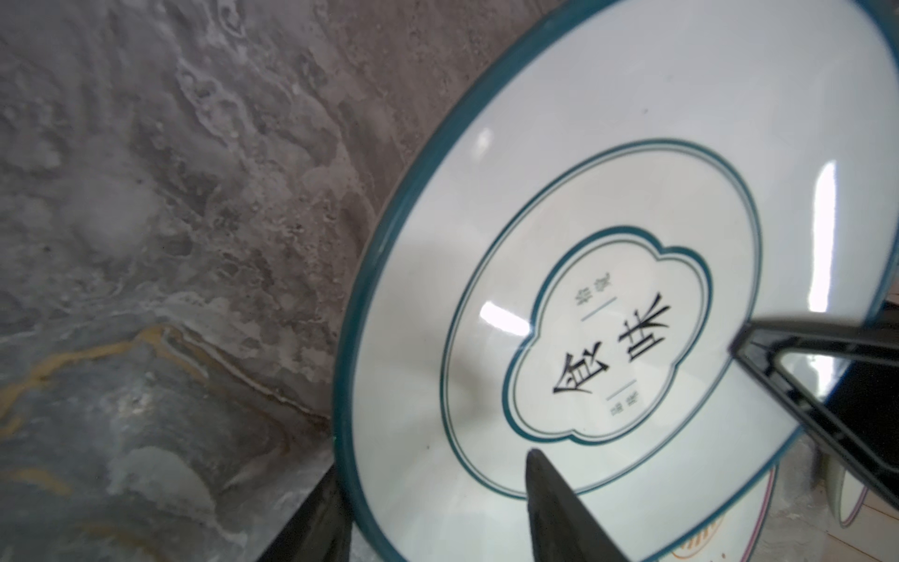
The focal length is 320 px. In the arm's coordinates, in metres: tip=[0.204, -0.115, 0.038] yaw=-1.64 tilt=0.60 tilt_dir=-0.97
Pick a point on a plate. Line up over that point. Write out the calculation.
Plate: pixel (651, 188)
Going straight down, the gripper lands at: (430, 450)
Offset right in the picture ≈ 0.063 m
Offset up in the picture ≈ 0.079 m
Picture right, in the arm's axes = (cos(yaw), sin(yaw)) = (cos(-1.64), sin(-1.64)) = (-0.069, -0.998)
Picture up, in the arm's axes = (-sin(yaw), cos(yaw)) = (0.998, -0.069)
Move = offset right × picture right + offset up × picture up = 0.063 × (-0.069, -0.998) + 0.079 × (0.998, -0.069) = (0.074, -0.068) m
New position = tip + move = (0.204, -0.115) + (0.074, -0.068) = (0.278, -0.183) m
Length of the move = √(0.074² + (-0.068)²) = 0.100 m
Already lined up (within 0.02 m)? 0.100 ≥ 0.02, so no
